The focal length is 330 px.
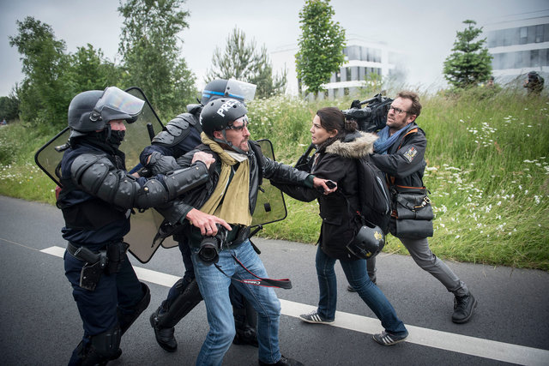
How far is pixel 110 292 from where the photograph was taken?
2066 millimetres

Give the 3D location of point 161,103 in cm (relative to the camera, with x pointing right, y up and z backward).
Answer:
(-408, 288, -1201)

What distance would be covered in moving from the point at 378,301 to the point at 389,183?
103 cm

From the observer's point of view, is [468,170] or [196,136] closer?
[196,136]

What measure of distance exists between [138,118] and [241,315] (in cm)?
182

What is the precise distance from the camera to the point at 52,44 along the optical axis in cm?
1295

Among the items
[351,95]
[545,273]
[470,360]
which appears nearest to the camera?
[470,360]

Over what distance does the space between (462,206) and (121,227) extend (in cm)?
448

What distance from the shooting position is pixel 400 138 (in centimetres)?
289

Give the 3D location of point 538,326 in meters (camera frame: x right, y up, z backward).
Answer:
(2.08, -1.13, -2.61)

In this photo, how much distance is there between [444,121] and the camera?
21.6 feet

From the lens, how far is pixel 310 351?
8.32 feet

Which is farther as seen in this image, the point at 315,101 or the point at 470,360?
the point at 315,101

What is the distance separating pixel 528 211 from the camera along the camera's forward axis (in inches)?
175

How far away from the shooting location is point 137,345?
2717 mm

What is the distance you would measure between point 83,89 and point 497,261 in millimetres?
11883

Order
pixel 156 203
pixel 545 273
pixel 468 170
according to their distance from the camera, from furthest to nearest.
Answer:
pixel 468 170 > pixel 545 273 > pixel 156 203

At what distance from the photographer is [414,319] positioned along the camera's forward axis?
2.82 meters

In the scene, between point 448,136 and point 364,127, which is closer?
point 364,127

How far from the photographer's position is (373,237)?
2312mm

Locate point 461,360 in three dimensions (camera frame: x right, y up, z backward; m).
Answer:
(1.30, -1.24, -2.31)

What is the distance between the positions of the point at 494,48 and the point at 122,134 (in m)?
52.9

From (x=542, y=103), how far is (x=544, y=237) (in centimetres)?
428
